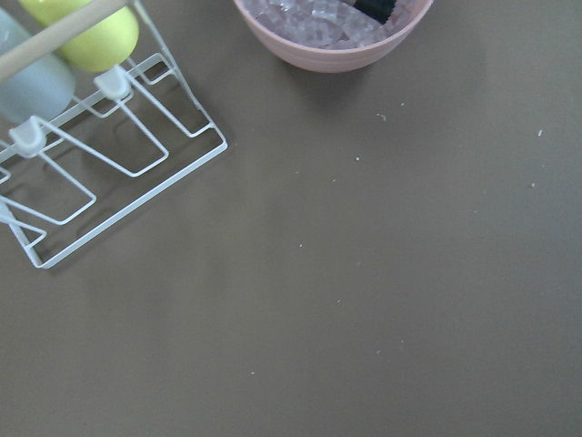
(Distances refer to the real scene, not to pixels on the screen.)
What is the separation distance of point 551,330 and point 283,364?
0.26 metres

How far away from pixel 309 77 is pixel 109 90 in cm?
23.3

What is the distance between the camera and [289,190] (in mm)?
438

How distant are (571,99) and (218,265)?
1.358ft

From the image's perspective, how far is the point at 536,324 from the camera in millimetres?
408

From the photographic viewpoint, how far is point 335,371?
403mm

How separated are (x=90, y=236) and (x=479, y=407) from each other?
1.358ft

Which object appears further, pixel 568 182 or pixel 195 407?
pixel 568 182

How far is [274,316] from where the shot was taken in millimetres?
414

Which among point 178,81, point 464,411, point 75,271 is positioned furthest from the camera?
point 178,81

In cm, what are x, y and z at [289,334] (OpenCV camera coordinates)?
(-0.2, 11.0, 41.0)

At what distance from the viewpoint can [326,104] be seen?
1.497 ft

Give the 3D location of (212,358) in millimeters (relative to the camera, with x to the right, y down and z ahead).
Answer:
(-76, 132, 407)

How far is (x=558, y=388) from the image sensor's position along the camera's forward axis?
0.40 metres

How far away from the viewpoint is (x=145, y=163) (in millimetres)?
446

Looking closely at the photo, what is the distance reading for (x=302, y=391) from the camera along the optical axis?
0.40 m

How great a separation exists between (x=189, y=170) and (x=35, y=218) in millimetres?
166

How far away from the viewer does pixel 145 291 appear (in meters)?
0.42

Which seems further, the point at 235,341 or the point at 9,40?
the point at 235,341

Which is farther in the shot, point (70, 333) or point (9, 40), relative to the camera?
point (70, 333)

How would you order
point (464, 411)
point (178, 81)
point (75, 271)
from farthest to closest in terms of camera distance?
1. point (178, 81)
2. point (75, 271)
3. point (464, 411)

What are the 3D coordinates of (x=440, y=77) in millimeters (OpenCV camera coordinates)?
(162, -156, 460)

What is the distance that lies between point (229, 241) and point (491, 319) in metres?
0.27
